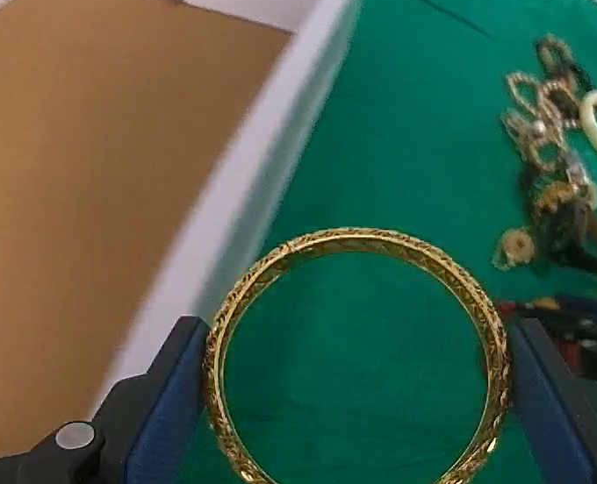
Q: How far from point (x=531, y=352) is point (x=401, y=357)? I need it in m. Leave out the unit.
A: 0.190
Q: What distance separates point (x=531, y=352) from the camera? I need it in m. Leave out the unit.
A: 0.099
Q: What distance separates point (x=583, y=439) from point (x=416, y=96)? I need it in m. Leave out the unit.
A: 0.376
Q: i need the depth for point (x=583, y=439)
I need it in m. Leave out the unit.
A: 0.071
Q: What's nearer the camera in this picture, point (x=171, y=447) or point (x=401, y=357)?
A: point (x=171, y=447)
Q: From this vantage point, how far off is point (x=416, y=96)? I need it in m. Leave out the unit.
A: 0.413
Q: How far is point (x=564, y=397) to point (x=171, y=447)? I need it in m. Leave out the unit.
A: 0.069
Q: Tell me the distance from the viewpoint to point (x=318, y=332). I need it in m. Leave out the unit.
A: 0.286
